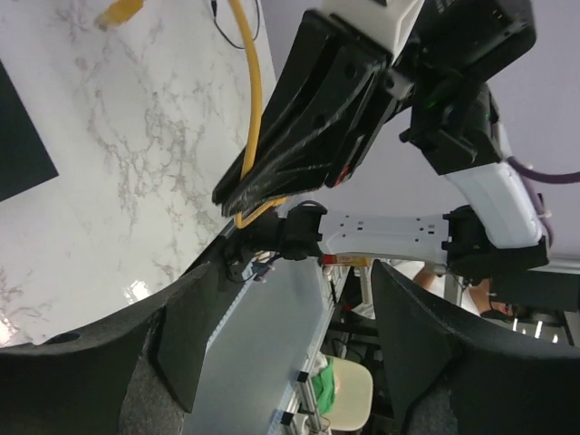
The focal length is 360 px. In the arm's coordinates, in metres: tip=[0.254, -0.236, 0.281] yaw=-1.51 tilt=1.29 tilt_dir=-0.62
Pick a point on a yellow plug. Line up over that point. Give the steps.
Yellow plug: at (115, 17)
Spot straight below the gripper: left of the image
Offset right in the image: about 0.129 m
Offset up in the image: about 0.224 m
Image right, in the arm's axes = (cos(yaw), sin(yaw)) = (cos(-1.51), sin(-1.51)) = (0.061, -0.998)
Image up, in the arm's axes = (-sin(yaw), cos(yaw)) = (0.998, 0.061)
Move = offset right * image right + offset up * image up = 0.129 * (0.061, -0.998) + 0.224 * (0.998, 0.061) = (0.231, -0.115) m
Goal = tip + move = (0.254, -0.236) + (0.231, -0.115) = (0.485, -0.351) m
Length of the move = sqrt(0.231^2 + (-0.115)^2) = 0.258 m
Lined up before moving (within 0.02 m)? 0.258 >= 0.02, so no
